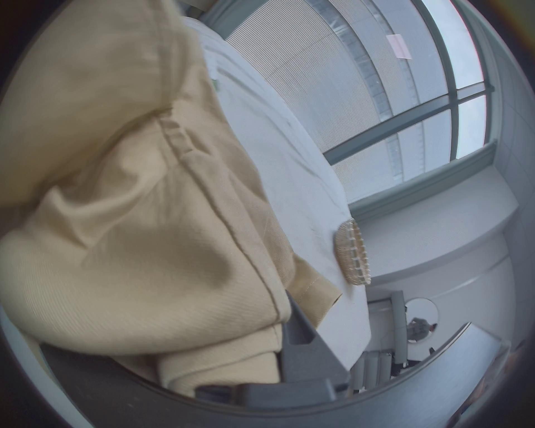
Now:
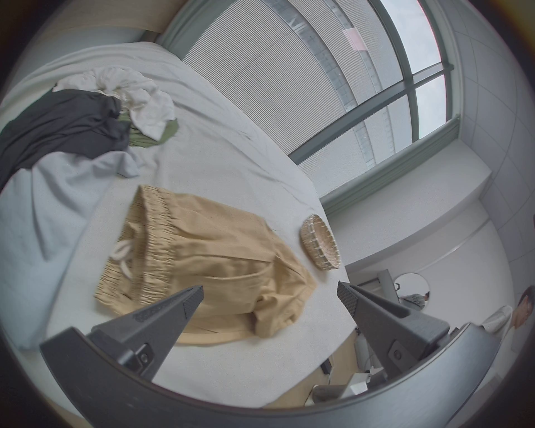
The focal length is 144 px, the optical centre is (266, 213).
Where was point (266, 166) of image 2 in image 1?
[305, 157]
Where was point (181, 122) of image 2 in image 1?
[222, 86]
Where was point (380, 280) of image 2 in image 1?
[392, 301]
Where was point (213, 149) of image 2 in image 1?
[254, 122]
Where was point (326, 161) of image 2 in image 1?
[361, 166]
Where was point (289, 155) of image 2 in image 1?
[323, 153]
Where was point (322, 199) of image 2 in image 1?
[349, 206]
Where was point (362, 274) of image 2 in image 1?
[376, 291]
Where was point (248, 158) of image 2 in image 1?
[288, 143]
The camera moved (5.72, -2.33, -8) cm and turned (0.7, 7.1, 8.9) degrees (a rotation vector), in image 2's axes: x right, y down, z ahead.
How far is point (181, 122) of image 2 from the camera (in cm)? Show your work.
Same point in image 1: (222, 86)
Lens distortion: too large to triangulate
Depth ≈ 35.2 cm
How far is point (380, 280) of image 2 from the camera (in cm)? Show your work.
Same point in image 1: (392, 301)
Lens distortion: too large to triangulate
Depth ≈ 165.8 cm
